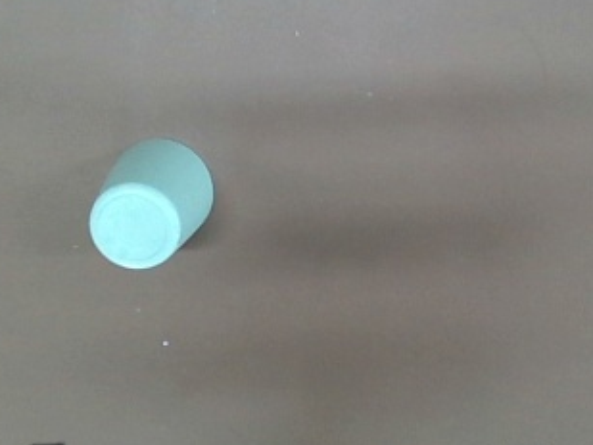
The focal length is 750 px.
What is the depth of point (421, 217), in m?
0.54
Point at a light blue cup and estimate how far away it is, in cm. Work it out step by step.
Position in the image: (154, 204)
Edge pixels: (108, 177), (193, 233)
Apparent span = √((193 - 108)² + (233 - 177)²) = 102 px
Real span ≈ 6.3 cm
Distance from the camera = focal length · real span / apparent span = 750 · 6.3 / 102 = 46.3 cm
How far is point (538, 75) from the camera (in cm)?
51.2
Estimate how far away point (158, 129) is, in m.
0.52
